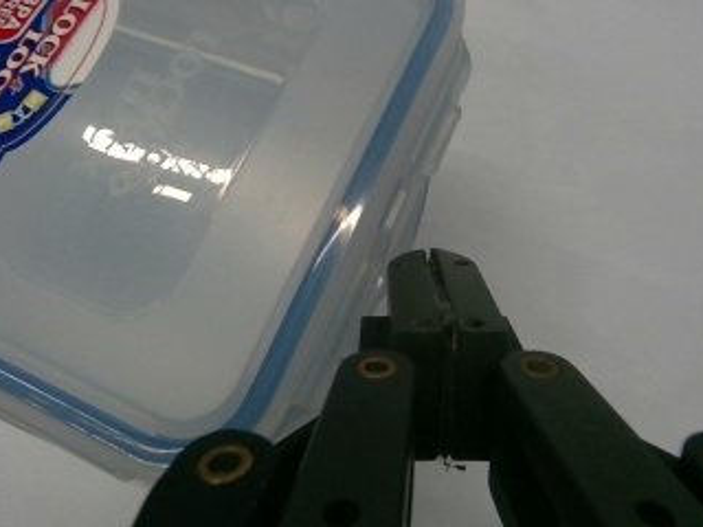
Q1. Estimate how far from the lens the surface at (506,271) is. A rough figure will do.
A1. ~17 centimetres

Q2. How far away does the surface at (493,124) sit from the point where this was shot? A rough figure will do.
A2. ~19 centimetres

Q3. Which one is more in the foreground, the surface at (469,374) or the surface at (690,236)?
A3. the surface at (469,374)

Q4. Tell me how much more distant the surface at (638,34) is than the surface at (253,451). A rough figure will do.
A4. ~13 centimetres

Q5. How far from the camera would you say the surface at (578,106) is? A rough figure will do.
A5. ~18 centimetres

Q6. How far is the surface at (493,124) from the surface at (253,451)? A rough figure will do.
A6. ~16 centimetres

